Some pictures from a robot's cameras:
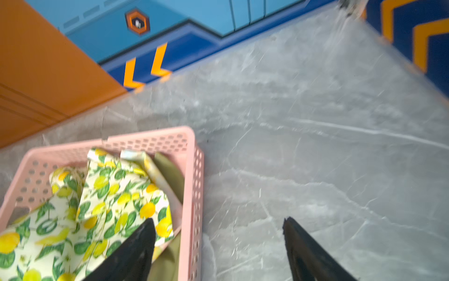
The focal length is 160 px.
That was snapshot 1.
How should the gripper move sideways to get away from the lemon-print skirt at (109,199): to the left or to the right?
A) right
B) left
A
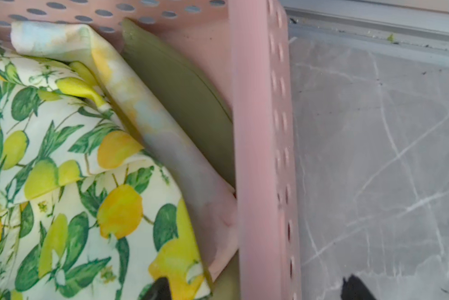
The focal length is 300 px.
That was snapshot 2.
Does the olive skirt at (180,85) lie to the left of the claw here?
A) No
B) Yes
B
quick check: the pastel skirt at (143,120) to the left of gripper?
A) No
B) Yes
B
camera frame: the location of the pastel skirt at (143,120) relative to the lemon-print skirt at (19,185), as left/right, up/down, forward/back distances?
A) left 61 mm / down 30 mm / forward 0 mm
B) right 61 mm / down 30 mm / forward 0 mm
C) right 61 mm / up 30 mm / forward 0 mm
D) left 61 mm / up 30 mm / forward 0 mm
C
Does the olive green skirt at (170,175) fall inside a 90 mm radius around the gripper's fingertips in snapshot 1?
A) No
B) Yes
A
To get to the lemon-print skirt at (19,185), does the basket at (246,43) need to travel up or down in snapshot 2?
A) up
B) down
B
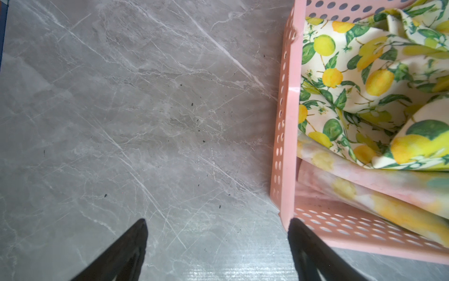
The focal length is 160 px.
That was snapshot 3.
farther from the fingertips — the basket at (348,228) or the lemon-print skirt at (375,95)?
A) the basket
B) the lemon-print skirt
B
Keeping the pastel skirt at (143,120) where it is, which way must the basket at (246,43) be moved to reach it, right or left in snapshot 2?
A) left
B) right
A
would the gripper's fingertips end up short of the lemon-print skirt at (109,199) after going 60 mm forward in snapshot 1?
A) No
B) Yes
B
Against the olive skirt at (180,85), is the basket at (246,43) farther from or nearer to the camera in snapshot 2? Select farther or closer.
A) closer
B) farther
A
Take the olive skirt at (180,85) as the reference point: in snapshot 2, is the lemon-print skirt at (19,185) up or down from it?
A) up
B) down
B
